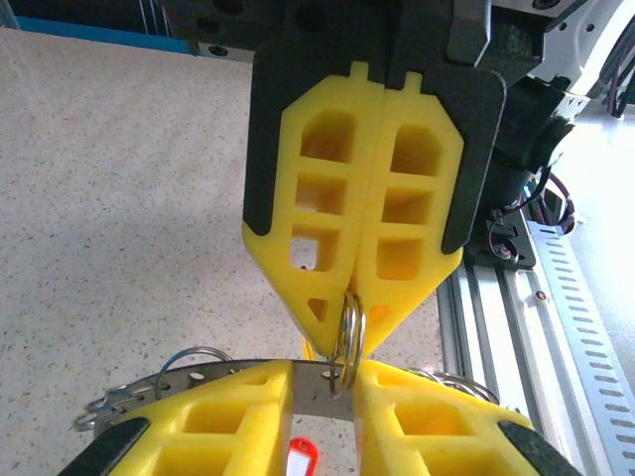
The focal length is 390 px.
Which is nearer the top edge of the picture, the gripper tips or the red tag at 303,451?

The gripper tips are closer to the top edge than the red tag at 303,451.

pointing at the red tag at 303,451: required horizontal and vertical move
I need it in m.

Move 0.013 metres left and 0.170 metres down.

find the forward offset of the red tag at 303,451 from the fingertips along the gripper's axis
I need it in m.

Around 0.095 metres forward.

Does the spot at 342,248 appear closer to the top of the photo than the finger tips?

Yes.

